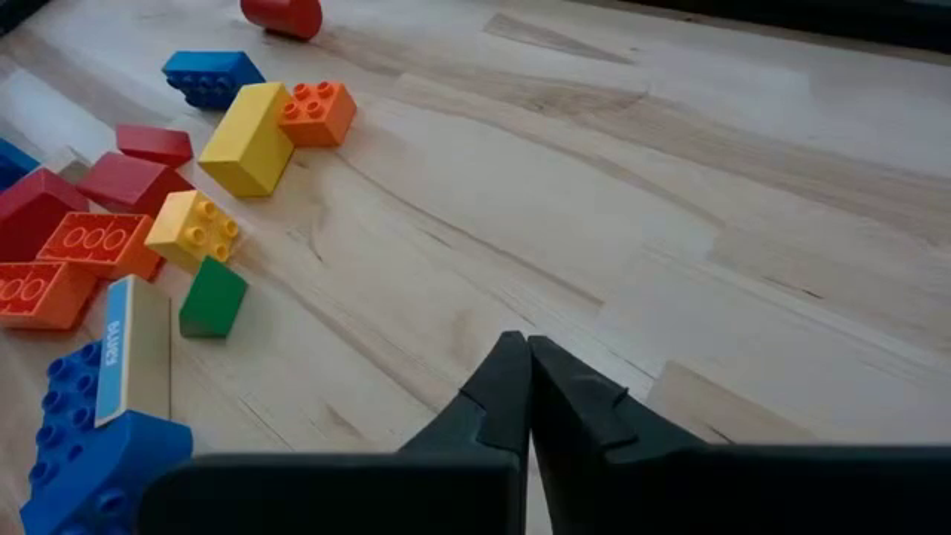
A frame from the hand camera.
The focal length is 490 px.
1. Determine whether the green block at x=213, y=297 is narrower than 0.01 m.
No.
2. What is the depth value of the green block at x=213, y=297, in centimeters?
About 22.7 cm.
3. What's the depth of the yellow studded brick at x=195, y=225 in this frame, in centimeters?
About 24.1 cm.
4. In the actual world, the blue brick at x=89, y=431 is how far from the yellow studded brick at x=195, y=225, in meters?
About 0.101 m.
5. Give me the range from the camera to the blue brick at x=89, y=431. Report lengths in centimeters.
About 19.9 cm.
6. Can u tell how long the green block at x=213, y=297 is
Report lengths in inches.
About 1.4 in.
